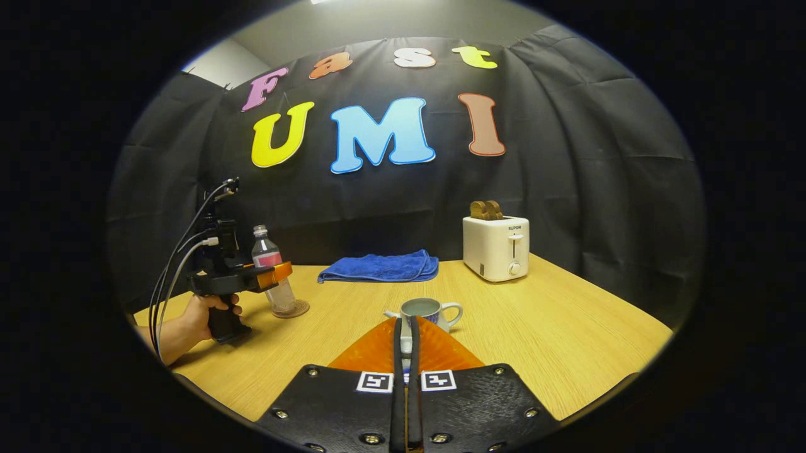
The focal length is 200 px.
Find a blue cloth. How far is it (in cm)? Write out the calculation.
Location: (415, 266)
Edges: (320, 273), (437, 264)
Size in pixels = sqrt((437 - 320)**2 + (273 - 264)**2) = 117 px
True size ~ 36.0 cm
Depth = focal length * true size / size in pixels = 200 * 36.0 / 117 = 61.5 cm
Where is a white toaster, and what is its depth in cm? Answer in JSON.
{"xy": [493, 238], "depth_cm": 42.7}
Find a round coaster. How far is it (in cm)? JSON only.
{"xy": [300, 306], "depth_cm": 38.2}
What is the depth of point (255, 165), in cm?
61.8
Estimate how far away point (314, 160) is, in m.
0.630
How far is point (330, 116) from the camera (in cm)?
61.0
